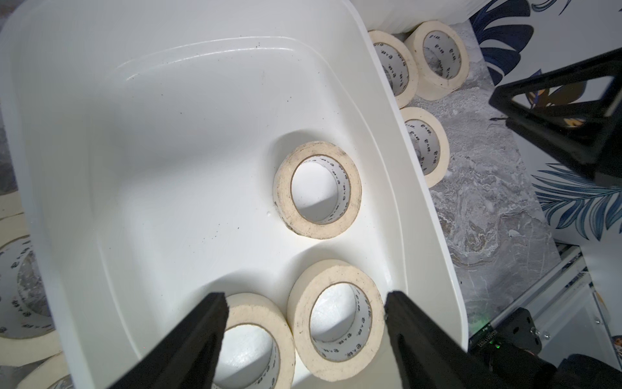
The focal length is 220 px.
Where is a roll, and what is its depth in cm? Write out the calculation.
Location: (335, 359)
Endpoints: (293, 332), (382, 304)
Span in pixels = √((382 − 293)² + (332 − 304)²) = 93 px
Actual span ≈ 11.3 cm
Distance from the camera = focal length × actual span ÷ span in pixels = 220 × 11.3 ÷ 93 = 26.7 cm
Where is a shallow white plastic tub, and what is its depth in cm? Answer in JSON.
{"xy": [163, 100], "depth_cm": 26.1}
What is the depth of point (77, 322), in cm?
15.1
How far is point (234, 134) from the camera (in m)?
0.280
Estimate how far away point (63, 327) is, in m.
0.146
